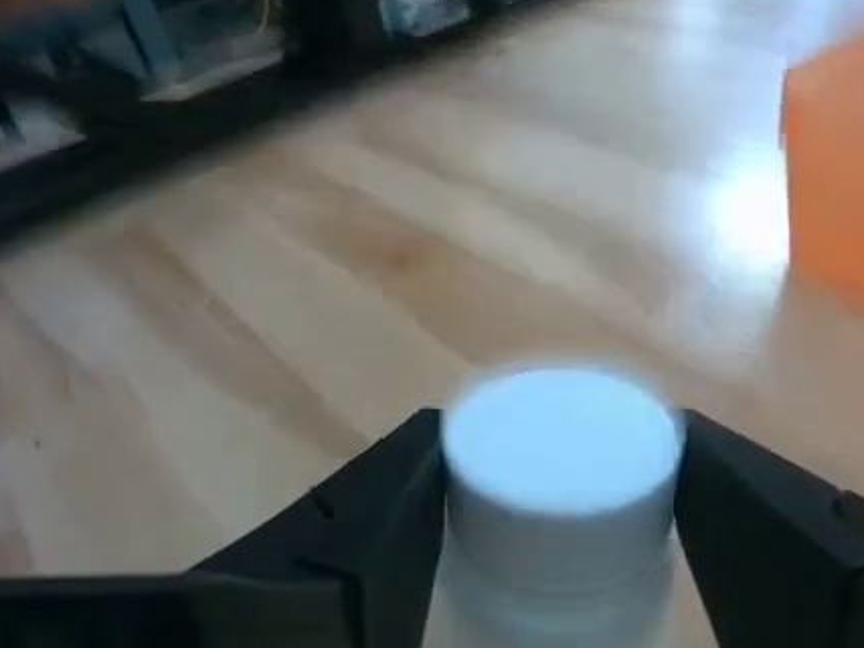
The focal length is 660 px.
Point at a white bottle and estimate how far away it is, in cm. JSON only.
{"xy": [563, 436], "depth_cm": 9.5}
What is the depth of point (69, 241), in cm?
28.4
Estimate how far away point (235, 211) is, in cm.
28.4
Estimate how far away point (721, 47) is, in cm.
34.0
